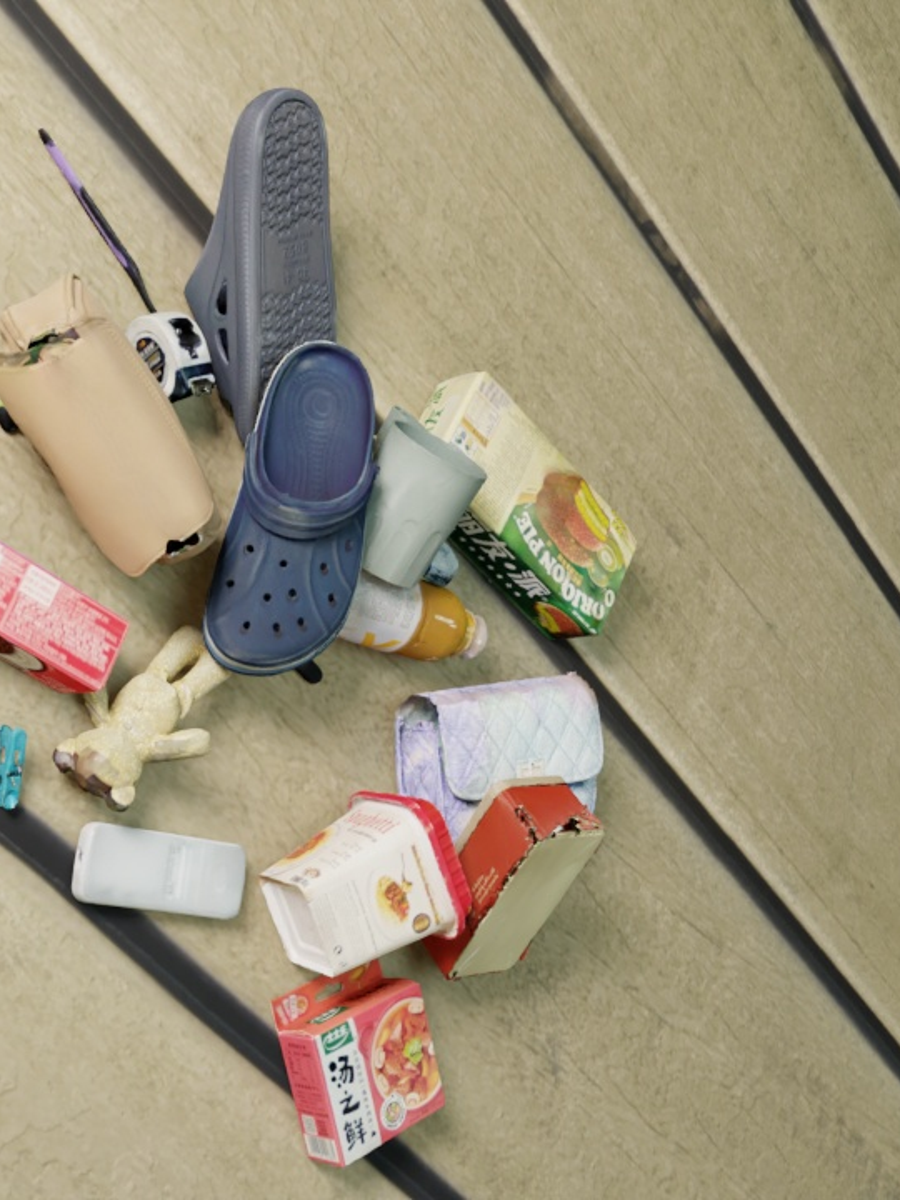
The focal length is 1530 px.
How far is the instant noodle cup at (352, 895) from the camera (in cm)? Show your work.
Edges: (268, 910), (453, 844)
Physical size: about 14.8 cm
Apparent size = sqrt((453 - 268)^2 + (910 - 844)^2) = 196 px
Depth = focal length * physical size / apparent size = 1530 * 14.8 / 196 = 115.5 cm
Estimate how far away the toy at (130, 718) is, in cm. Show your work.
Edges: (68, 778), (223, 668)
Physical size: about 13.4 cm
Apparent size = sqrt((223 - 68)^2 + (778 - 668)^2) = 190 px
Depth = focal length * physical size / apparent size = 1530 * 13.4 / 190 = 107.9 cm
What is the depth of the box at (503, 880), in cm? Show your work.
Edges: (566, 785), (440, 970)
Physical size: about 17.7 cm
Apparent size = sqrt((566 - 440)^2 + (970 - 785)^2) = 224 px
Depth = focal length * physical size / apparent size = 1530 * 17.7 / 224 = 120.9 cm
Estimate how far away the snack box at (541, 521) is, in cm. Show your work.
Edges: (423, 405), (610, 610)
Physical size: about 24.3 cm
Apparent size = sqrt((610 - 423)^2 + (610 - 405)^2) = 277 px
Depth = focal length * physical size / apparent size = 1530 * 24.3 / 277 = 134.2 cm
